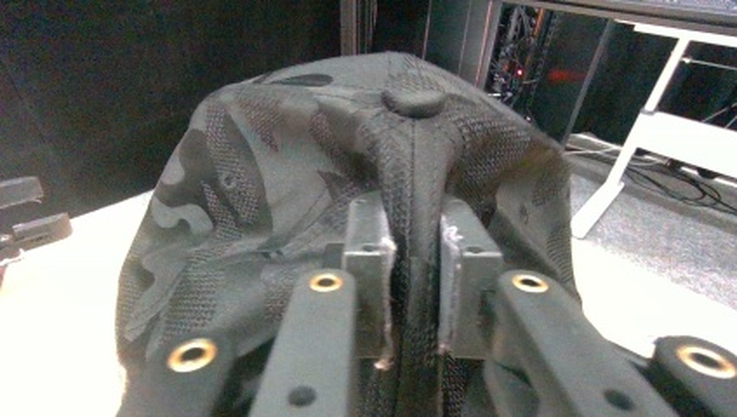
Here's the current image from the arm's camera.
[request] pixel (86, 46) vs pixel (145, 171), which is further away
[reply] Pixel (145, 171).
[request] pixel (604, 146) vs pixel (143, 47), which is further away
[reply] Pixel (604, 146).
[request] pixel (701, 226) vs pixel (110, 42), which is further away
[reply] Pixel (701, 226).
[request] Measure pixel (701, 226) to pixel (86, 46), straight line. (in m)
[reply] 2.189 m.
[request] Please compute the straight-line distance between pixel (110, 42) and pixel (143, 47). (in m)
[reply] 0.086 m.
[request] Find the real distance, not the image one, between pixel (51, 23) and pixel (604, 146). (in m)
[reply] 2.293 m.
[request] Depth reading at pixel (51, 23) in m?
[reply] 0.937 m.
